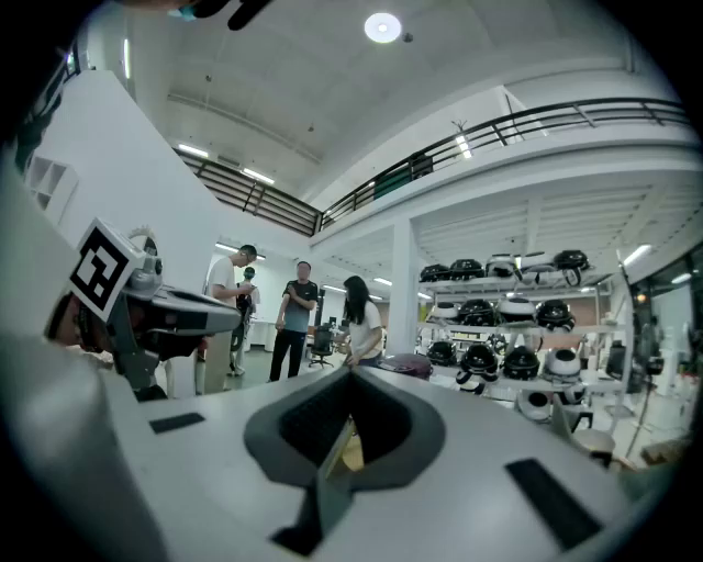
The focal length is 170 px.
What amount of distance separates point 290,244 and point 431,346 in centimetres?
324.3

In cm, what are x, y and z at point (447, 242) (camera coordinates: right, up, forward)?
(168.2, 72.5, 268.9)

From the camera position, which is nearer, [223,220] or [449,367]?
[449,367]

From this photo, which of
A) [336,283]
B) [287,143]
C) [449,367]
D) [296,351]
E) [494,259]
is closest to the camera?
[494,259]

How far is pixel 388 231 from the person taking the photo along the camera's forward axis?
86.32 inches

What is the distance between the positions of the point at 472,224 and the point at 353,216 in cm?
183.7

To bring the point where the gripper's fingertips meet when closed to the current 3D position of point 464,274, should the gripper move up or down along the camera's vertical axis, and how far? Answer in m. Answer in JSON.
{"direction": "up", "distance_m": 0.122}

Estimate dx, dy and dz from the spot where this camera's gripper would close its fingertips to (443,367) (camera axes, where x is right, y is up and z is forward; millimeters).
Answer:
(886, -778, 1301)

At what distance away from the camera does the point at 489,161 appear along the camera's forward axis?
1101 millimetres

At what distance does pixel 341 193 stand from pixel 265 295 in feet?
12.44

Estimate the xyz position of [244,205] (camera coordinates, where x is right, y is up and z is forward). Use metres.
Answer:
(-2.201, 1.553, 2.823)

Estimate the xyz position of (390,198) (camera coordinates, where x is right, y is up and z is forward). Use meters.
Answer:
(0.486, 1.109, 2.010)

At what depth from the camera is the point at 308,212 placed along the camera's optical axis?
12.298ft

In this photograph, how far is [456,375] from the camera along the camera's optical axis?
3.959ft

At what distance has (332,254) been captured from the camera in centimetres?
334.6

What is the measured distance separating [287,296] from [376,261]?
101.42 inches

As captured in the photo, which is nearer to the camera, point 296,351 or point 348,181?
point 296,351

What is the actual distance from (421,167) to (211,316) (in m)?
2.89

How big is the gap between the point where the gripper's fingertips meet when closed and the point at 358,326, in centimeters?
138.5

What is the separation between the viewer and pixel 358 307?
4.695ft

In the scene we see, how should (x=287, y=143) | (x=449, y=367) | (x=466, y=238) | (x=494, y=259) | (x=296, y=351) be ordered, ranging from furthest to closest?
1. (x=287, y=143)
2. (x=466, y=238)
3. (x=296, y=351)
4. (x=449, y=367)
5. (x=494, y=259)

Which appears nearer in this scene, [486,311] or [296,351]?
[486,311]

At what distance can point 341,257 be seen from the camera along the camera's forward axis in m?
4.08

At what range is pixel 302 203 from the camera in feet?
11.95

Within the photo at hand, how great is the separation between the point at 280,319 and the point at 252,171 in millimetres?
5932

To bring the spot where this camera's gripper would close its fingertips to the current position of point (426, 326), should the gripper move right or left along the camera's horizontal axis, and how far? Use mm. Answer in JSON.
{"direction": "right", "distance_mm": 734}

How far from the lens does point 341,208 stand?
3517 millimetres
